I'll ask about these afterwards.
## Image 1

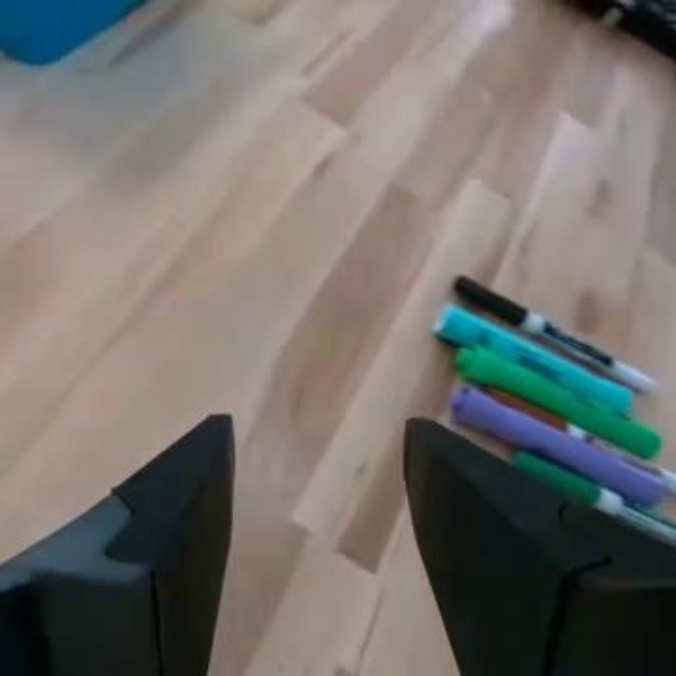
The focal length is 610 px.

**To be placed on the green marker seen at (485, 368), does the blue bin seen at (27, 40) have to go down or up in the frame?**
Down.

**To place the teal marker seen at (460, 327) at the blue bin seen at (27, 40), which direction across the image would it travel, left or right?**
Left.

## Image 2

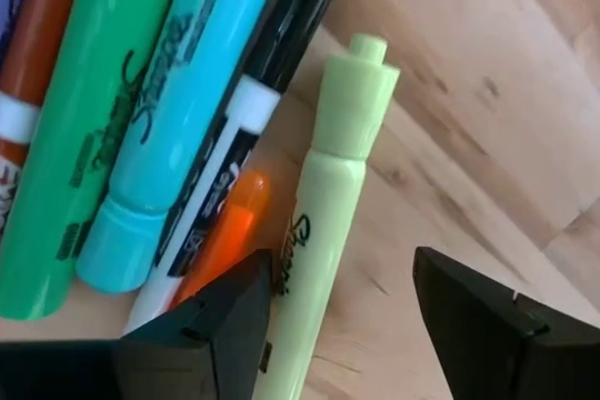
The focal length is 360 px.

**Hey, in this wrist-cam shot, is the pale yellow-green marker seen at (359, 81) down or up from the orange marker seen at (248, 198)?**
Up.

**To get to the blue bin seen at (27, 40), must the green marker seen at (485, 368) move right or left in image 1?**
Left.

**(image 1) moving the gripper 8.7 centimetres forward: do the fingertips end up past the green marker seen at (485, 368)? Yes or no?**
No.

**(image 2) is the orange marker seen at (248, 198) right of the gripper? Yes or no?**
No.

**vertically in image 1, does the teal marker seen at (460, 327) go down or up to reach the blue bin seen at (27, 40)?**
Up.

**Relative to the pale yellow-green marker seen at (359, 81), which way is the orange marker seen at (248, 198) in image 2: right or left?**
Left.

